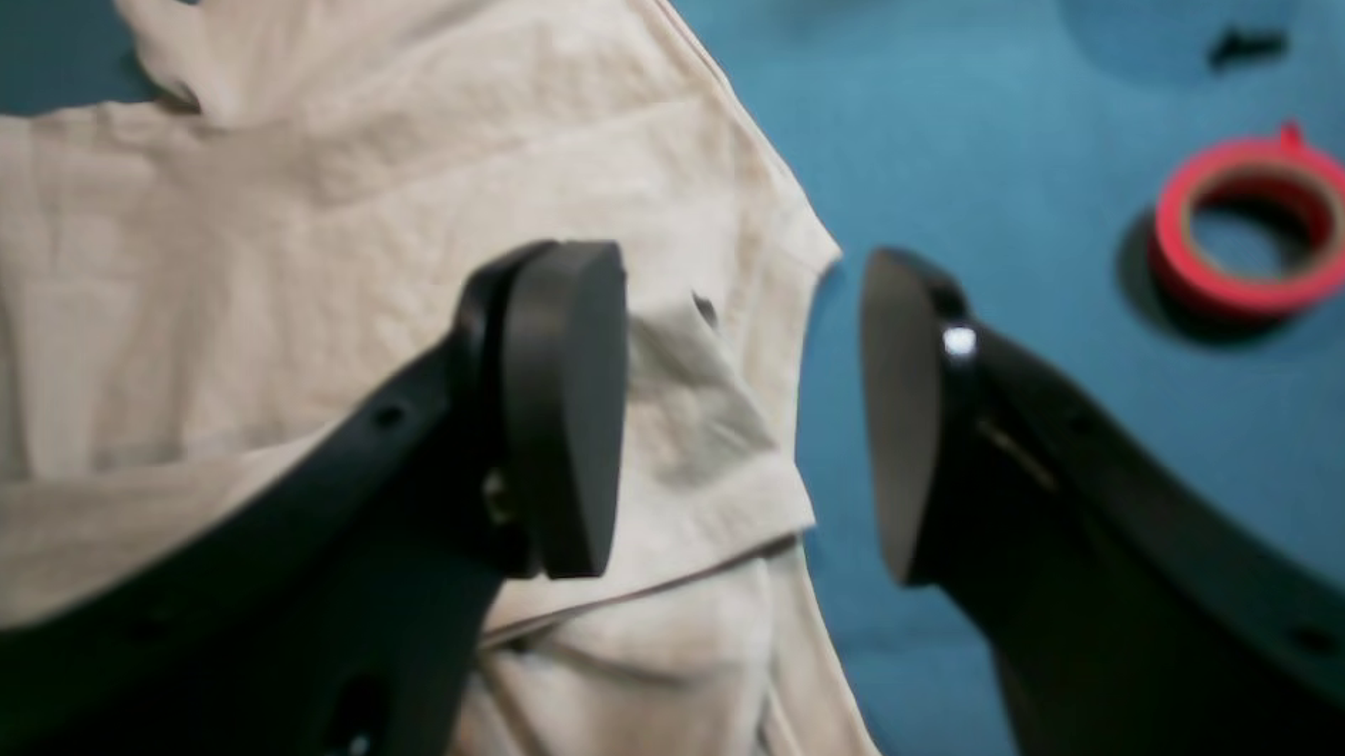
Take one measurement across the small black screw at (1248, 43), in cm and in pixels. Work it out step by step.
Physical size ≈ 2.2 cm
Opposite edges: (1210, 53), (1285, 34)
Size in pixels = √((1285 - 1210)² + (53 - 34)²) = 77 px
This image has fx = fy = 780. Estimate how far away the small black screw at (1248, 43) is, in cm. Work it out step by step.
Depth = focal length · physical size / size in pixels = 780 · 2.2 / 77 = 22.3 cm
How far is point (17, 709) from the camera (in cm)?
4.5
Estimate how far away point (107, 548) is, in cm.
27.0
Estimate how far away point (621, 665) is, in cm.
21.3
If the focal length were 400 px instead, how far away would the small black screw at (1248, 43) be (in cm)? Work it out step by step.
Depth = focal length · physical size / size in pixels = 400 · 2.2 / 77 = 11.4 cm
